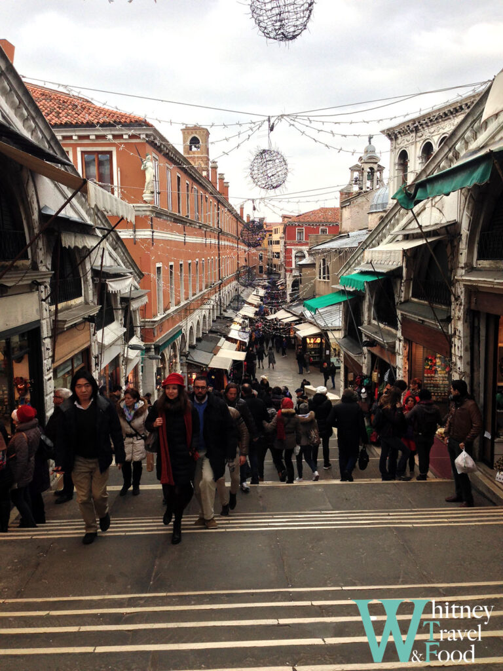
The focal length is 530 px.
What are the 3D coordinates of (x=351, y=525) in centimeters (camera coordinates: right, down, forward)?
(102, 193, 535)

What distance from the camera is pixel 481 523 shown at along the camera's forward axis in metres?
5.25

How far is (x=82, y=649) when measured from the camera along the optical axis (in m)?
3.22

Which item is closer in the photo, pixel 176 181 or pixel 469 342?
pixel 469 342

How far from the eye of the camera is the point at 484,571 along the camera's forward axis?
432 centimetres

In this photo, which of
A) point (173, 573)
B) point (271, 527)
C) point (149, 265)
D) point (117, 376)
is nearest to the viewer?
point (173, 573)

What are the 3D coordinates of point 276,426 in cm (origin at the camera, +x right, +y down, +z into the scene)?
(35, 132, 759)

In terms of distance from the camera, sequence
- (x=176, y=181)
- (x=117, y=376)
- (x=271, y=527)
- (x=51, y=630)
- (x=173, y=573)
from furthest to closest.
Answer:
(x=176, y=181)
(x=117, y=376)
(x=271, y=527)
(x=173, y=573)
(x=51, y=630)

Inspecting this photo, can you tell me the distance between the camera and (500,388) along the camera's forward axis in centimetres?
804

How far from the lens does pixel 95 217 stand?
1129 centimetres

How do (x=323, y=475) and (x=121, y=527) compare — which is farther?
(x=323, y=475)

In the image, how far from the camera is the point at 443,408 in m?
11.1

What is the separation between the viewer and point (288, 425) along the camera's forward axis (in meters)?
7.57

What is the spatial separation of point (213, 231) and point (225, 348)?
12.7m

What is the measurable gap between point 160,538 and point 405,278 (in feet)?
28.3

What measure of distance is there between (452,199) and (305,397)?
424cm

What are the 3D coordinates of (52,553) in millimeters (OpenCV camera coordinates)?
(-1764, 1932, 4668)

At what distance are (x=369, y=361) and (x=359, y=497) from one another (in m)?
9.40

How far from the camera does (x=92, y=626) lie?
11.4 ft

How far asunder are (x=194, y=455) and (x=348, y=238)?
86.2 ft

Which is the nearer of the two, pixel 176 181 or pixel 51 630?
pixel 51 630

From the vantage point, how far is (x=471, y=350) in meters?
8.30

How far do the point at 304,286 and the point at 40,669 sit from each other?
123 feet
